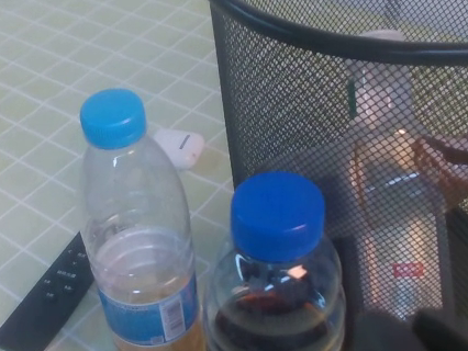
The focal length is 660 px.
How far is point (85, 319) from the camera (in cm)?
52.9
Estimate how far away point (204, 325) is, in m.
0.360
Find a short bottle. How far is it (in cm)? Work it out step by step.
Location: (136, 230)
Edges: (86, 245), (190, 232)
Size in the image = sqrt((190 - 86)^2 + (245 - 232)^2) = 105 px
True size: about 6.0 cm
Depth = focal length * true size / size in the image = 660 * 6.0 / 105 = 37.7 cm
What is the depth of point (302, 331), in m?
0.323
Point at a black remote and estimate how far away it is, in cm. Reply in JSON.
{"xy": [45, 308], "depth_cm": 53.1}
